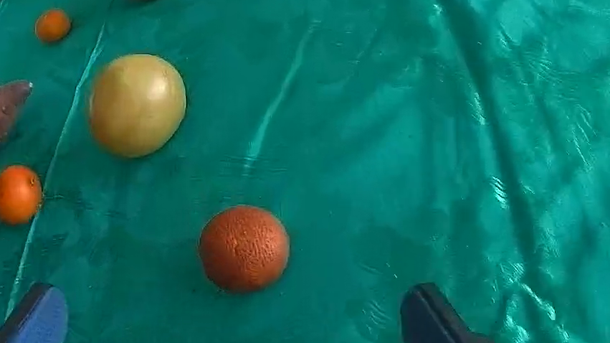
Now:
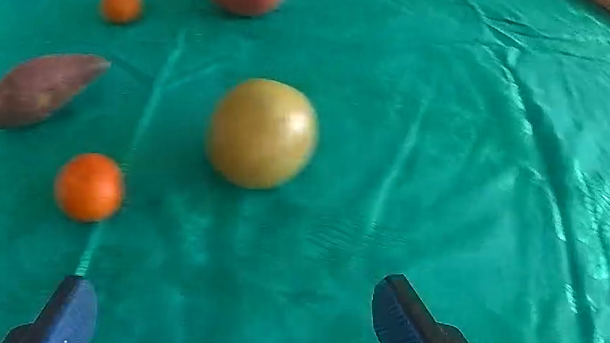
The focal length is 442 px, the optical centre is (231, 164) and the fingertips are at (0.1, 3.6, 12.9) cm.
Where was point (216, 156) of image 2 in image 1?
[98, 137]
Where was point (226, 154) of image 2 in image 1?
[100, 133]
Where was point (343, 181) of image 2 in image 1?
[225, 125]
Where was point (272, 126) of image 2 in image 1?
[126, 97]
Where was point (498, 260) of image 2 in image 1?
[396, 167]
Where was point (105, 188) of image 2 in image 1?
[20, 192]
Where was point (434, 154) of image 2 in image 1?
[321, 70]
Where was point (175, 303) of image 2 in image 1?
[85, 274]
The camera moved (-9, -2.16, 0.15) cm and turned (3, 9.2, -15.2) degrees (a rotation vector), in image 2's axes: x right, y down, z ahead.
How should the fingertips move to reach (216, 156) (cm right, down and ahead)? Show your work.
Match in image 1: (98, 137)
Lens distortion: small
Without the rotation = (98, 137) rotated by (-3, -9.2, 15.2) degrees = (27, 113)
Parallax in x = 27 - 216 = -189 px
Pixels from centre = 27 - 231 = -204 px
Depth = (focal length × move right - pixels from centre × move ahead) / parallax = (442 × (-9) - (-204) × 0.15) / (-189) = (-3978 - (-30.6)) / (-189) = -3947.4 / (-189) = 20.9 cm
Right of the camera = (x - centre x) × depth / focal length = (216 - 231) × 20.9 / 442 = -0.7 cm
Down from the camera = (y - centre y) × depth / focal length = (156 - 164) × 20.9 / 442 = -0.4 cm
Offset = (right, down, depth) - fingertips = (-0.7, -0.4, 20.9) - (0.1, 3.6, 12.9) = (-0.8, -4.0, 8.0) cm
Between the fingers? no
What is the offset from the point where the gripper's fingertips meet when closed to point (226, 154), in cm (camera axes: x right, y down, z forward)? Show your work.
Match in image 1: (100, 133)
Lens distortion: small
Without the rotation = (100, 133) rotated by (-3, -9.2, 15.2) degrees = (31, 110)
Parallax in x = 31 - 226 = -195 px
Pixels from centre = 31 - 231 = -200 px
Depth = (focal length × move right - pixels from centre × move ahead) / parallax = (442 × (-9) - (-200) × 0.15) / (-195) = (-3978 - (-30)) / (-195) = -3948 / (-195) = 20.2 cm
Right of the camera = (x - centre x) × depth / focal length = (226 - 231) × 20.2 / 442 = -0.2 cm
Down from the camera = (y - centre y) × depth / focal length = (154 - 164) × 20.2 / 442 = -0.5 cm
Offset = (right, down, depth) - fingertips = (-0.2, -0.5, 20.2) - (0.1, 3.6, 12.9) = (-0.3, -4.1, 7.3) cm
Between the fingers? no
